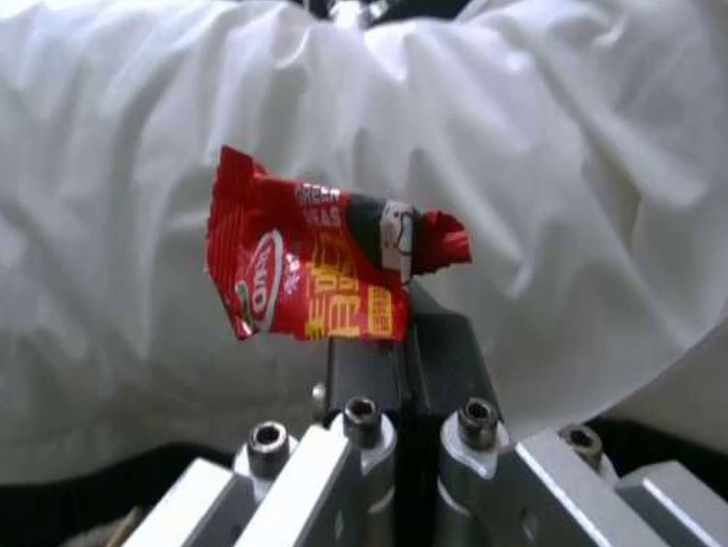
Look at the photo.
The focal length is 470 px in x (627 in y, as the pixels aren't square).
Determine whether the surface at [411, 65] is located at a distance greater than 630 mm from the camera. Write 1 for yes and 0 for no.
0
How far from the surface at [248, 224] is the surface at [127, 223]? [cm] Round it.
14 cm
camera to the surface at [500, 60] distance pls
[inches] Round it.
10 in
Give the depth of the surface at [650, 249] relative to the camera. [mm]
223 mm
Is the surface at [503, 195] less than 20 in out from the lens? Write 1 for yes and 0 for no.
1
